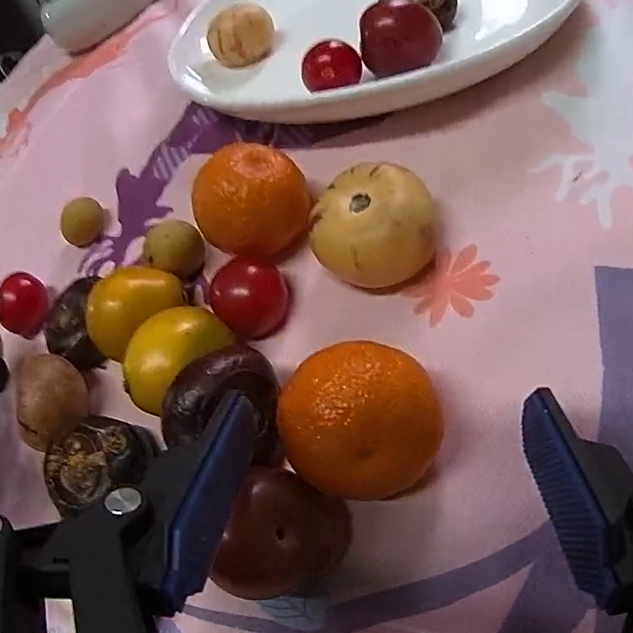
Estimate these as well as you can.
Q: How far is the orange at <359, 421> away from the dark brown fruit at <286, 533> in cm? A rough figure will do.
A: ~4 cm
Q: Width of the orange at <359, 421> please. Use cm. A rough figure will do.
A: ~4 cm
